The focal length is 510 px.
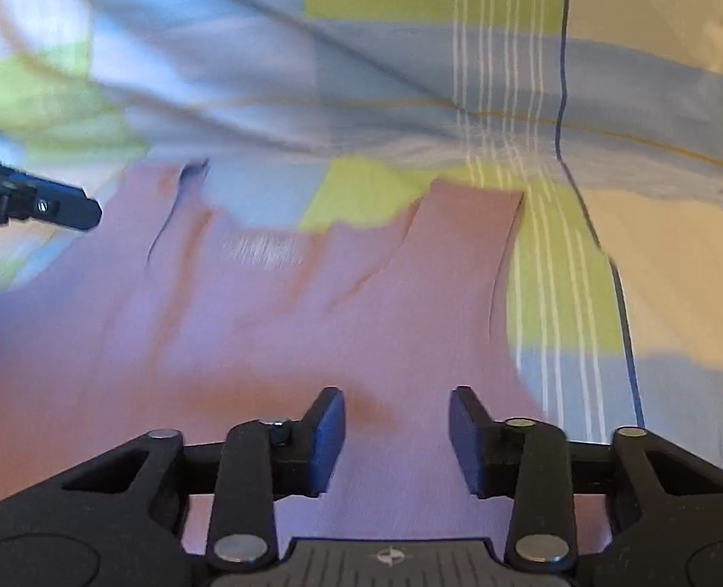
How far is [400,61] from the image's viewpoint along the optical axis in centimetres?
31.2

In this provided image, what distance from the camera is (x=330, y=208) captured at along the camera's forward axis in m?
0.29

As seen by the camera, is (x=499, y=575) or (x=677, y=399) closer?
(x=499, y=575)

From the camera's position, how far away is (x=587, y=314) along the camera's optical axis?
8.54 inches

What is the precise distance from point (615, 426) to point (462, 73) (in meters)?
0.25

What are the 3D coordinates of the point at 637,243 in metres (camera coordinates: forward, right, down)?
(0.251, 0.152, -0.027)

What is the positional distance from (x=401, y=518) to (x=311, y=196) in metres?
0.20

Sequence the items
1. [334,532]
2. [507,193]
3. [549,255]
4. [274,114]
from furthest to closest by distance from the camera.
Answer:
[274,114], [507,193], [549,255], [334,532]

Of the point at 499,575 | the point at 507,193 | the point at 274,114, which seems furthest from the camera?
the point at 274,114

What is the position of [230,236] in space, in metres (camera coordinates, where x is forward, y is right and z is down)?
(0.276, -0.073, -0.032)

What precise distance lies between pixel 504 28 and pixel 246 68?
0.17 metres

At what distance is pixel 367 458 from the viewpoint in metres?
0.17

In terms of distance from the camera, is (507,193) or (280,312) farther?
(507,193)

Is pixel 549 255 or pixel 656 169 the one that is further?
pixel 656 169

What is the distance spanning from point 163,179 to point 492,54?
0.784 ft

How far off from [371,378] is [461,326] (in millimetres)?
47

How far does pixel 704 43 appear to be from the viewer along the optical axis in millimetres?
267

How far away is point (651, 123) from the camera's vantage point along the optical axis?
1.022 feet

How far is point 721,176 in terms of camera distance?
0.977ft

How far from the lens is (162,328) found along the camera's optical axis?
0.22 metres

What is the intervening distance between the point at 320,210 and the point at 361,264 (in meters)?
0.06

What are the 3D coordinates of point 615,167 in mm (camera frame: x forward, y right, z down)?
(315, 176, -88)

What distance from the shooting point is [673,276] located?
229 millimetres
